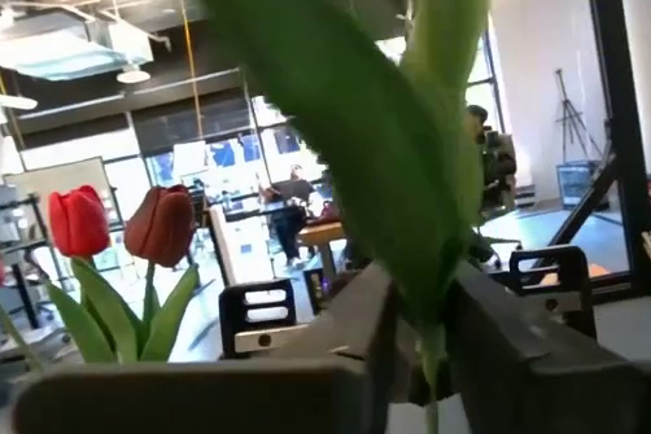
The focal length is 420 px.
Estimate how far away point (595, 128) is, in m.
4.485
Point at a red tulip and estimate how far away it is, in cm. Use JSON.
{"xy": [75, 207], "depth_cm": 26.7}
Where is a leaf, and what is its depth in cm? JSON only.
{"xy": [112, 308], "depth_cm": 25.5}
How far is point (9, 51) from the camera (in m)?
3.526
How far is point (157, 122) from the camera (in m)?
4.588
